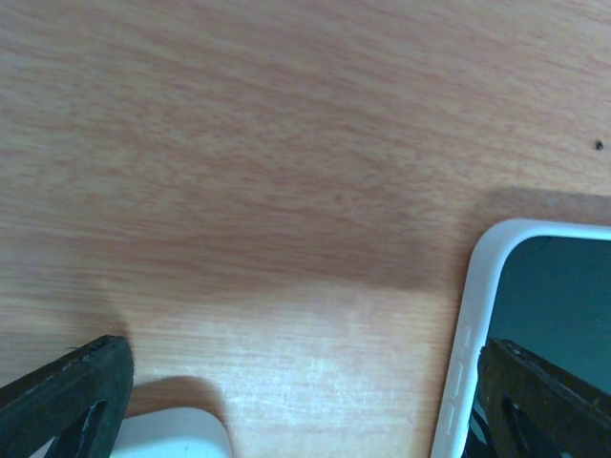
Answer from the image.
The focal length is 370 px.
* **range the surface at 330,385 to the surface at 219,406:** 33 millimetres
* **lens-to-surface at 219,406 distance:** 106 millimetres
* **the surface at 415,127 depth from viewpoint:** 102 millimetres
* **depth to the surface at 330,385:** 113 millimetres
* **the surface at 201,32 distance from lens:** 86 millimetres
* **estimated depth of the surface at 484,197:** 112 millimetres
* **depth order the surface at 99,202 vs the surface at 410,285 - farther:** the surface at 410,285
